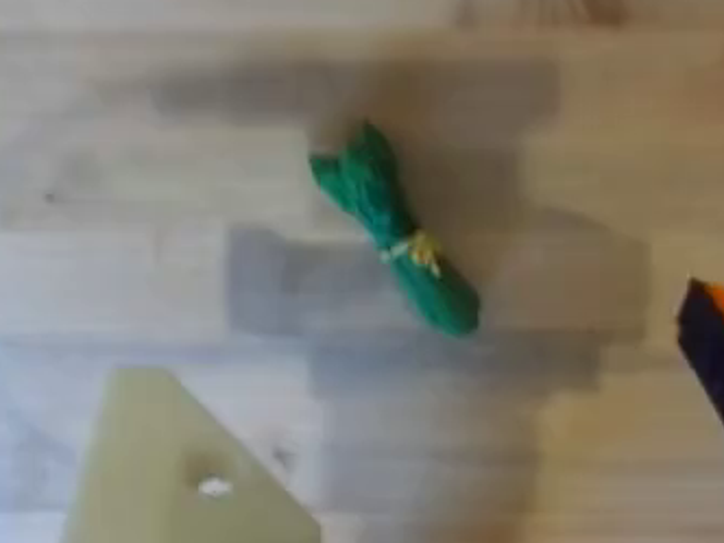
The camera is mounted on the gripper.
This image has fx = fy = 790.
Q: I need to know: is the vegetable @ (391, 256) over 60 centimetres from the camera? Reply YES or NO.
A: NO.
Q: What distance separates the surface at (367, 299) from the camera?
A: That's 35.8 centimetres.
Q: Give an estimate of the distance between the surface at (214, 376) and the vegetable @ (391, 256).
A: Close to 9.9 centimetres.
Q: Estimate depth: the surface at (568, 245).
A: About 35.8 centimetres from the camera.
